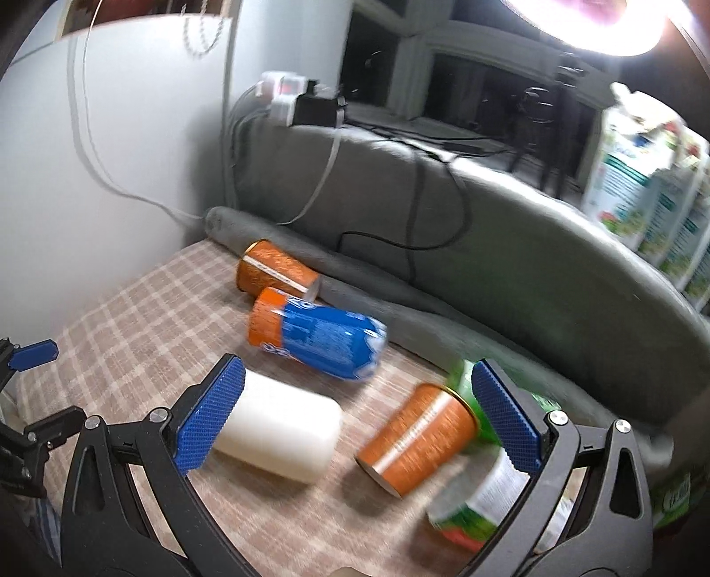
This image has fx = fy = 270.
Q1. Where in the image do you see an orange-and-blue can, and how far from the camera (in inches)?
A1. (315, 337), 9.1 inches

Q2. In terms of distance to the camera, which is greater: the spot at (165, 343) or the orange cup at (417, 439)?
A2. The spot at (165, 343).

